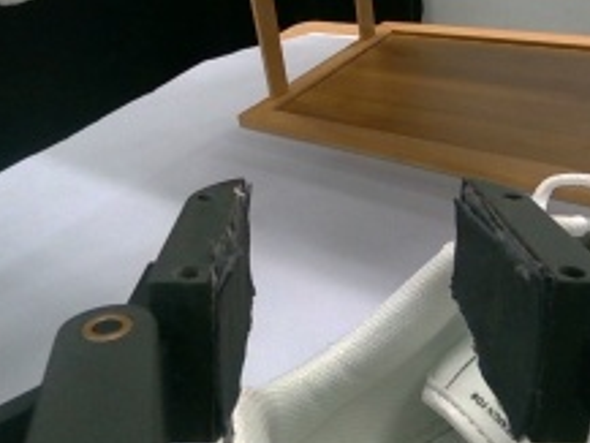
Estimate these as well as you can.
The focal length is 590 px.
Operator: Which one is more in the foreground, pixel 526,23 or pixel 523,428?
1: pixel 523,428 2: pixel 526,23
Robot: 1
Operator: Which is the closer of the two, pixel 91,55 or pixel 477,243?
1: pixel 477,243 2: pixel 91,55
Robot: 1
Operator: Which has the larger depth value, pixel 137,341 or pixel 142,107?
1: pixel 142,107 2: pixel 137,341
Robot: 1
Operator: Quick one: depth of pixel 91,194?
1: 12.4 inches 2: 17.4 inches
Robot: 2
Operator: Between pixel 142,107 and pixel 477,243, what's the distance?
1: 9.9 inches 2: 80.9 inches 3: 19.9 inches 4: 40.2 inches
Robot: 3
